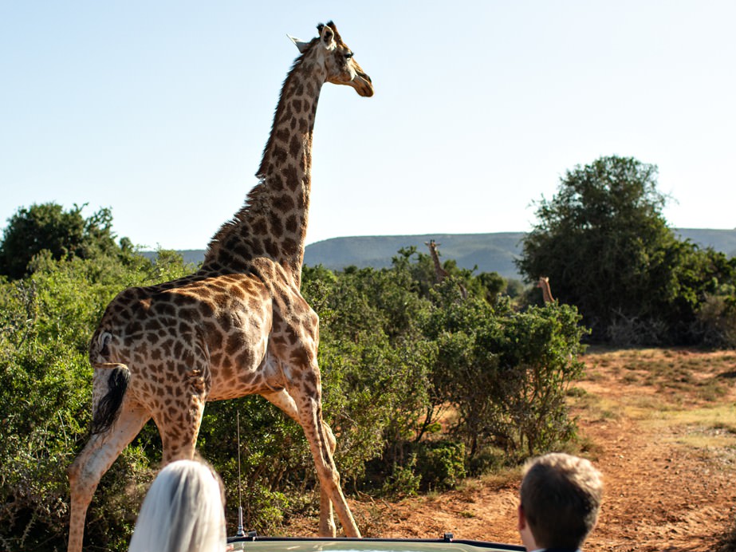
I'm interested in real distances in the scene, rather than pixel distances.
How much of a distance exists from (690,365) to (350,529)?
14.8m

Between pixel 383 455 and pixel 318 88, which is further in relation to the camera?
pixel 383 455

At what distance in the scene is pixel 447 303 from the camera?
16375 mm

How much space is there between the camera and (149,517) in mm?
2358

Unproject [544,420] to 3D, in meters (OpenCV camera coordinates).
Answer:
(2.14, 1.76, 11.38)

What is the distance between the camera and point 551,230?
28.6 m

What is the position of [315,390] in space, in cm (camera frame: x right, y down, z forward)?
(-39, 84, 680)

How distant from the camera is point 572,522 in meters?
2.45

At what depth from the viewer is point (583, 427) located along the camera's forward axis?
1333 centimetres

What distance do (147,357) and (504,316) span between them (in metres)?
7.30

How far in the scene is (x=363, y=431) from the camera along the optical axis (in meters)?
9.05

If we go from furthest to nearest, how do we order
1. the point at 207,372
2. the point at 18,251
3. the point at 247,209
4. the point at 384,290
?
the point at 18,251, the point at 384,290, the point at 247,209, the point at 207,372

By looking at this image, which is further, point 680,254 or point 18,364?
point 680,254

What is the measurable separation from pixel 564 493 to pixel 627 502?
734 centimetres

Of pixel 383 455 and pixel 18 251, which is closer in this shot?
pixel 383 455

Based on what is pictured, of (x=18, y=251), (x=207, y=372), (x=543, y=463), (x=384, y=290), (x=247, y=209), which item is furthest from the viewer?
(x=18, y=251)

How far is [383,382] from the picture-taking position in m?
9.60

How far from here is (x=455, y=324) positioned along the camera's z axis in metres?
12.2

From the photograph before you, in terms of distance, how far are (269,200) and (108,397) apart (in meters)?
2.36

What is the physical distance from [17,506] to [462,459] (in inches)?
211

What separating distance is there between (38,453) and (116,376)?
5.21 feet

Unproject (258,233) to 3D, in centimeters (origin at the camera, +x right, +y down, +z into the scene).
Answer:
(-84, -33, 709)

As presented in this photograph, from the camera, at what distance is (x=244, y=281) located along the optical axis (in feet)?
21.4
